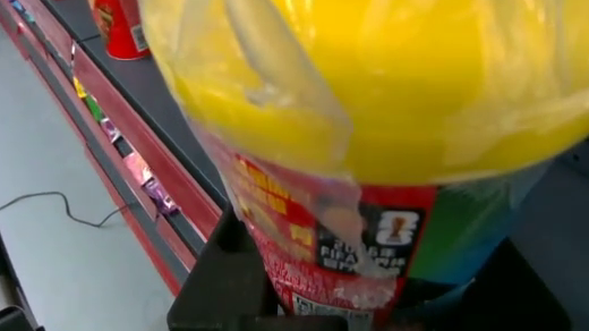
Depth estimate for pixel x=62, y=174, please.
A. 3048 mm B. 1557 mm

B

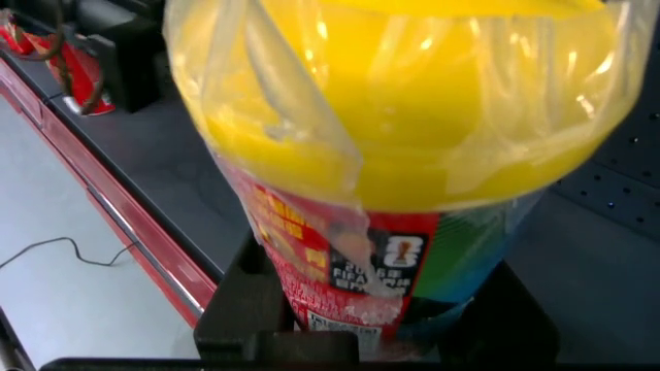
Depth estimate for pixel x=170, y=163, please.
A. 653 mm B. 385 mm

B

